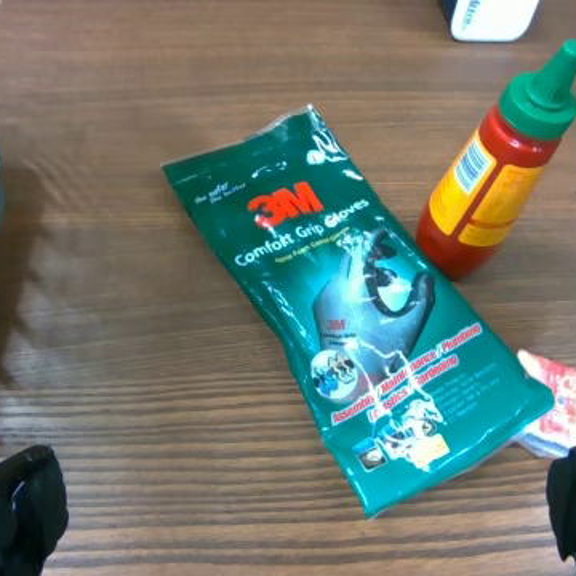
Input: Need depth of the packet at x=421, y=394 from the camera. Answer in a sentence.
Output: The packet at x=421, y=394 has a depth from the camera of 31.8 centimeters.
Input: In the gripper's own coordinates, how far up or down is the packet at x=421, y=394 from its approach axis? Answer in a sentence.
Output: The up/down move of the end effector in its own frame that lines it up with the packet at x=421, y=394 is 12.6 centimeters down.
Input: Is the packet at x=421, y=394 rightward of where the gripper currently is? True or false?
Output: True
